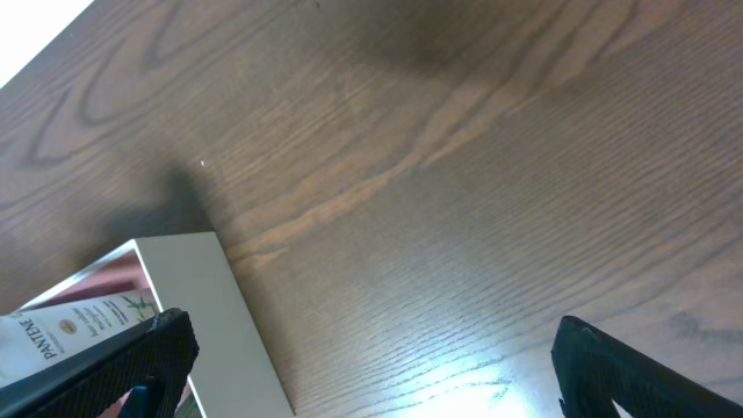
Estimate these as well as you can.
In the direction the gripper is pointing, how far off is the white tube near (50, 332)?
10.8 centimetres
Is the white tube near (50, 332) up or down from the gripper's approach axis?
down
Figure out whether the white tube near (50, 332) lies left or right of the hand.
left
